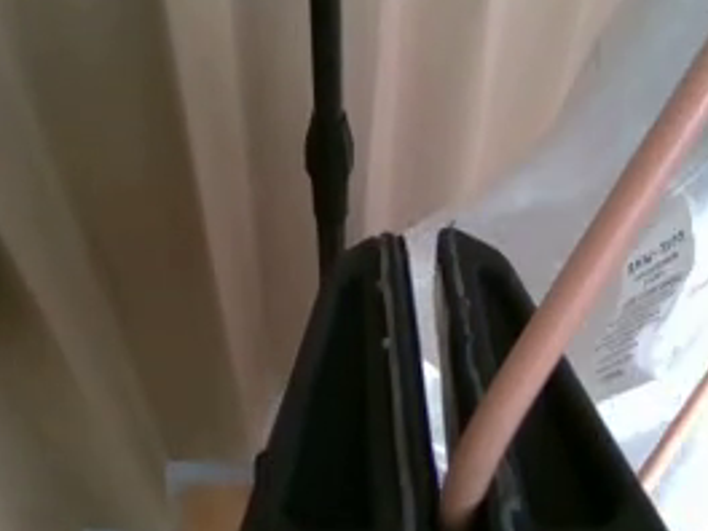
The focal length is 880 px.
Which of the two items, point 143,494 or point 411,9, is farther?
point 143,494

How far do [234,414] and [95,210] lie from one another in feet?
1.612

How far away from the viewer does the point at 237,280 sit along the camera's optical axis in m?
0.999

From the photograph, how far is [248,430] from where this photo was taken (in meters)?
1.259

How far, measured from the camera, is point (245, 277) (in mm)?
1002

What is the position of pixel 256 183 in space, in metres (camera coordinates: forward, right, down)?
(0.903, -0.102, -0.083)

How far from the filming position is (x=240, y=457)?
1.303 meters

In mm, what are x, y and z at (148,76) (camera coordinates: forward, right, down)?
(728, -170, -156)

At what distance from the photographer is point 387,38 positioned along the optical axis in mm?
851

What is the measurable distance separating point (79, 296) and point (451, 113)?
44.7 cm

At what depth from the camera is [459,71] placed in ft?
3.073

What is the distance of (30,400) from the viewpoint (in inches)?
35.47

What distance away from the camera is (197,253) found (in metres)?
0.925

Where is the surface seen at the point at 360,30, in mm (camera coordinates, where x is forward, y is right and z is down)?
(821, 5, -217)

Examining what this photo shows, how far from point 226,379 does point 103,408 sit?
204 millimetres

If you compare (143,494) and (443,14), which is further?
(143,494)

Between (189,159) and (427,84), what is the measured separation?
0.885ft

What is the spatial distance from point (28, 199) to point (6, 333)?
0.149m

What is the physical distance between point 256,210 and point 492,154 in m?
0.316

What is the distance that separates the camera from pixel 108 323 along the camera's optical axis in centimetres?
91.8
